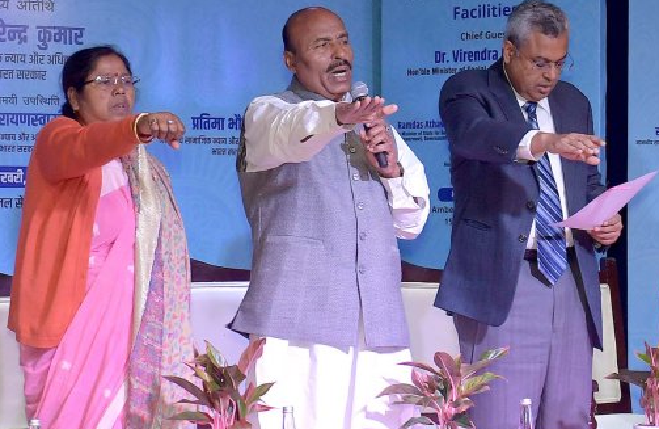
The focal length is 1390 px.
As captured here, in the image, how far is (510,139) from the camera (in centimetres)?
326

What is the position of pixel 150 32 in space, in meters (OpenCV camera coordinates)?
(-0.71, -0.72, 5.50)

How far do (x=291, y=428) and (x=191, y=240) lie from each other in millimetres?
3010

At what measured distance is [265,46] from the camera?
568cm

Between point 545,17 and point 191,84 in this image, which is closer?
point 545,17

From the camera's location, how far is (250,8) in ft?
18.6

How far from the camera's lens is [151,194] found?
11.7 feet

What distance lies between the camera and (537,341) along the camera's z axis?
340 cm

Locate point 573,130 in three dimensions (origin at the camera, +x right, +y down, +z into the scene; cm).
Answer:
(63, -22, 360)

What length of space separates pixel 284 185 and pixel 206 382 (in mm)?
864

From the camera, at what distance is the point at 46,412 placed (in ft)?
11.2

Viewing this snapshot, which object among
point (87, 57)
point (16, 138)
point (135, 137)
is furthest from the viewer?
point (16, 138)

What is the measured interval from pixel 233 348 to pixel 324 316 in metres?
1.82

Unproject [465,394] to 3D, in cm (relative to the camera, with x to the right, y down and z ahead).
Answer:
(27, 36, 281)

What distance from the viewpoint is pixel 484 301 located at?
11.1 ft

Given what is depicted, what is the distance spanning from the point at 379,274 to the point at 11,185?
237cm

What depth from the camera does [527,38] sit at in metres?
3.45

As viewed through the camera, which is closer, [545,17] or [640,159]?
[545,17]

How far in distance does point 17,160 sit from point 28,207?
74.6 inches

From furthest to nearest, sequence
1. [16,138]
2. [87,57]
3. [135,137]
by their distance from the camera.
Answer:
[16,138] > [87,57] > [135,137]

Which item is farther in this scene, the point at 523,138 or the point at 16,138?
the point at 16,138

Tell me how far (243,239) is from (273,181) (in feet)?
7.54

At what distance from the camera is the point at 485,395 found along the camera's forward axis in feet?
11.1
